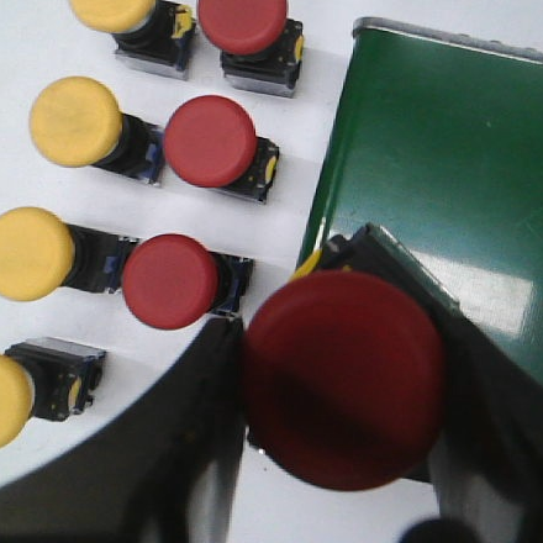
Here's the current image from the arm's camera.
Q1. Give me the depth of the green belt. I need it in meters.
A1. Depth: 0.242 m.

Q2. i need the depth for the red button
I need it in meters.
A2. About 0.107 m from the camera.

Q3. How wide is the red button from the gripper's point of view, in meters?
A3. My estimate is 0.036 m.

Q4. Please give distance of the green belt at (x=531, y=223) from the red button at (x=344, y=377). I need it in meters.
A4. Best guess: 0.158 m.

